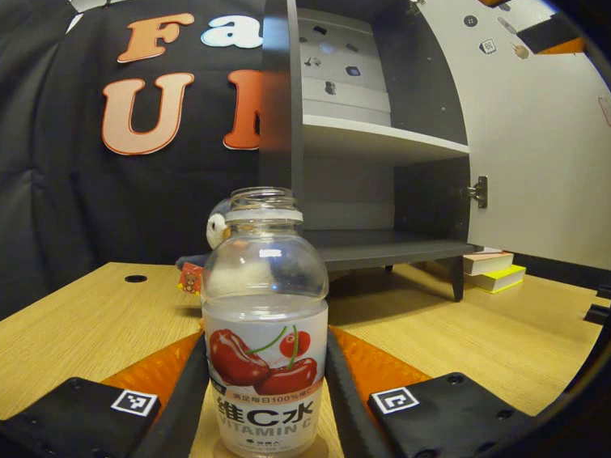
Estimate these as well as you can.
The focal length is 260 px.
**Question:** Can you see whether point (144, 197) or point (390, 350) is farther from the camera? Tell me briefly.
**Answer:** Point (144, 197), I'd say.

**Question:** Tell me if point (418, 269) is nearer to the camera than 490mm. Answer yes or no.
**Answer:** No

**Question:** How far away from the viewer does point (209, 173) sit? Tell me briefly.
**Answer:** About 686mm.

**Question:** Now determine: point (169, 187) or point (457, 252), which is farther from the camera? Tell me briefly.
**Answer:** Point (169, 187) is the farther one.

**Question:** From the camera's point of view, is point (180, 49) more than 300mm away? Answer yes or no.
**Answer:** Yes

